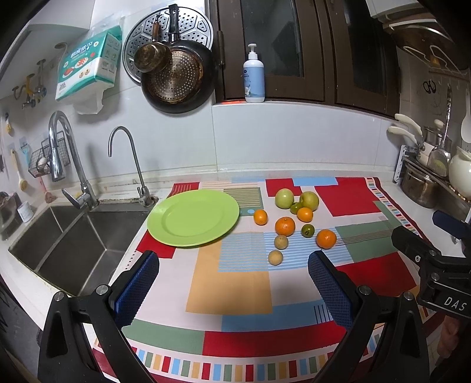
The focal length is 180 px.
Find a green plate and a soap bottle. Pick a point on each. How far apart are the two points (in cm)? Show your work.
Green plate: pixel (193, 216), depth: about 42.5 cm
Soap bottle: pixel (254, 78), depth: about 42.1 cm
Difference in the image plane: about 41.1 cm
Depth difference = 42.5 - 42.1 = 0.4 cm
Straight-line distance = sqrt(difference in the image plane^2 + depth difference^2) = sqrt(41.1^2 + 0.4^2) = 41.1 cm
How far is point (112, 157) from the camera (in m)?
0.55
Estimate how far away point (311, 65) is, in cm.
43.0
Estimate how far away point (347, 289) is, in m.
0.06
